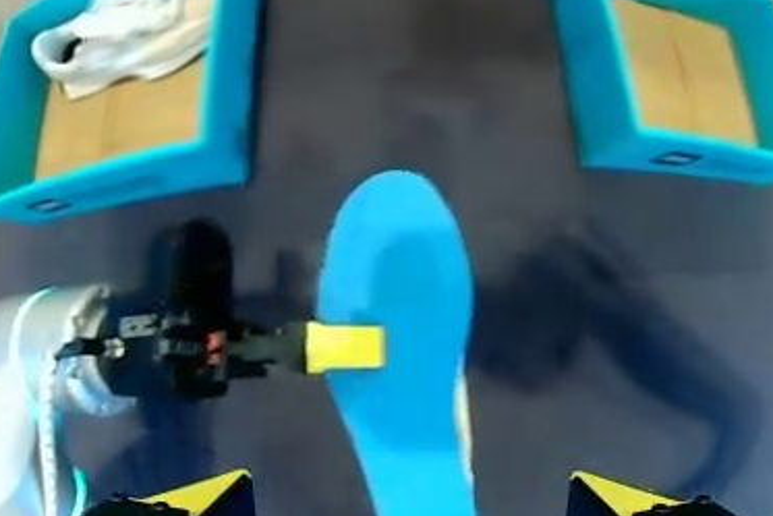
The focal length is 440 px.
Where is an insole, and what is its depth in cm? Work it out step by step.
Position in the image: (405, 332)
Edge pixels: (327, 373), (464, 371)
Size in pixels = sqrt((464 - 327)^2 + (373 - 371)^2) = 137 px
Actual size: about 7.5 cm
Distance from the camera = focal length * actual size / size in pixels = 440 * 7.5 / 137 = 24.1 cm
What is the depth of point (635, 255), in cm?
51.1
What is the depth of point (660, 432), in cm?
53.6
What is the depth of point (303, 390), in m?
0.496
